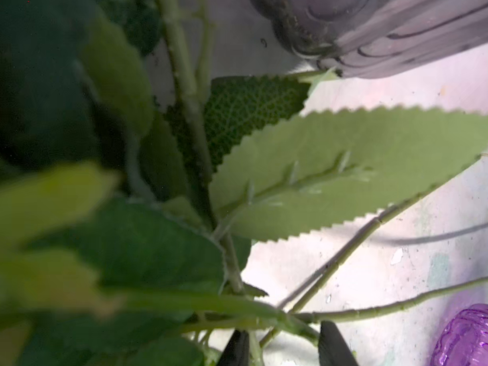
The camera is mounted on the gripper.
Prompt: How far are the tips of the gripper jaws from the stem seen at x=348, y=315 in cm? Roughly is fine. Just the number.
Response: 9

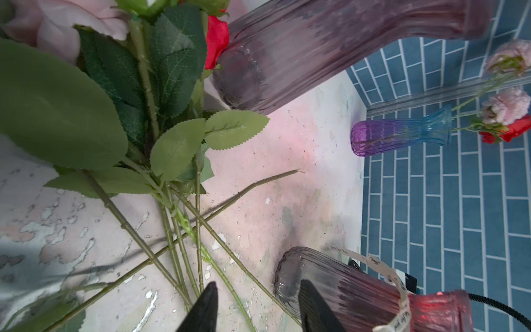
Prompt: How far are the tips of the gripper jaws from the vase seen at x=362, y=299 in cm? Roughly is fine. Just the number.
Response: 21

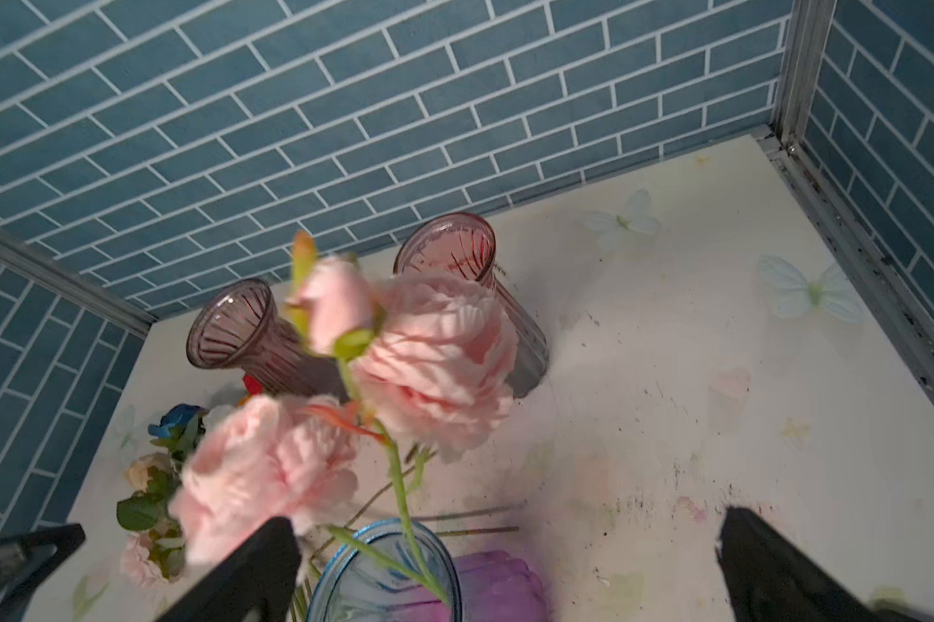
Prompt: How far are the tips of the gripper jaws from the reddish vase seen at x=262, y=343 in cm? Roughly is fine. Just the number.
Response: 42

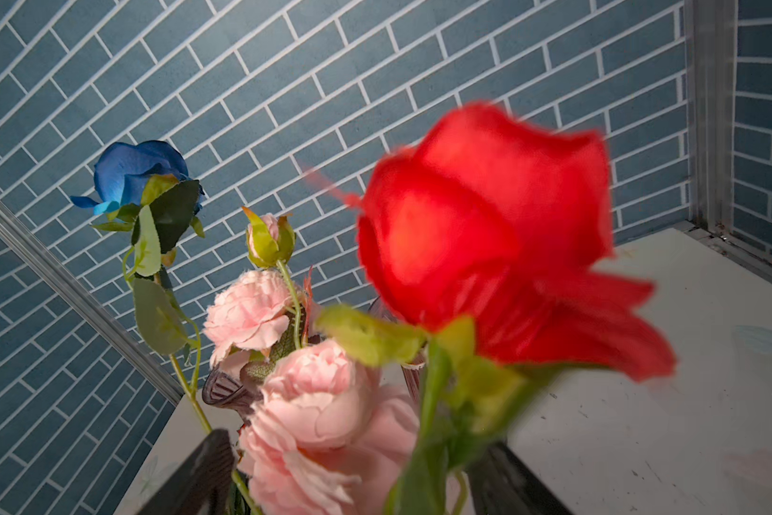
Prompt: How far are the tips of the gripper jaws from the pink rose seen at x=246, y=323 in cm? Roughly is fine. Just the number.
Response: 11

